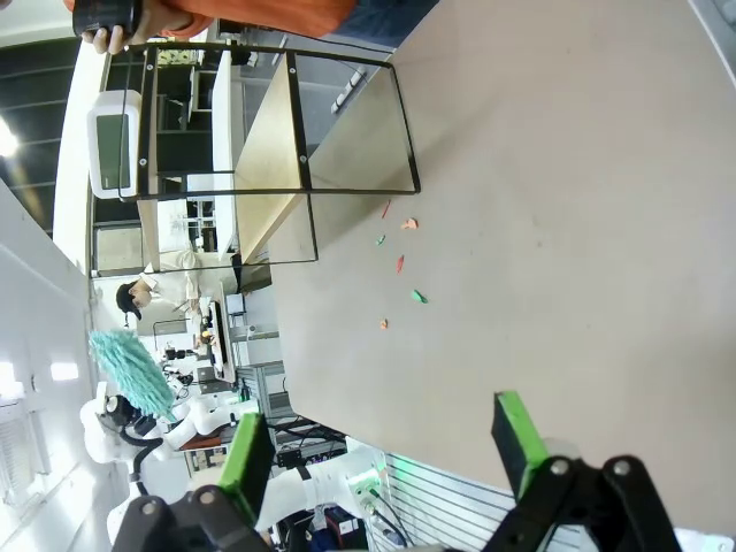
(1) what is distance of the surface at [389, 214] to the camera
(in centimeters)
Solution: It's about 60.2 centimeters away.
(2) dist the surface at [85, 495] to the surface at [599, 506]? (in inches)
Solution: The distance is about 195.3 inches.
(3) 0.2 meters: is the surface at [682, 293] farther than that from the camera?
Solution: Yes
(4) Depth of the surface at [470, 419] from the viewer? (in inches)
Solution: Maybe 18.6 inches.
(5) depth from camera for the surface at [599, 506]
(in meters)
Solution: It's 0.080 meters away.
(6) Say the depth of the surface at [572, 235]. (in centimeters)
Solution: It's roughly 32.9 centimeters from the lens.
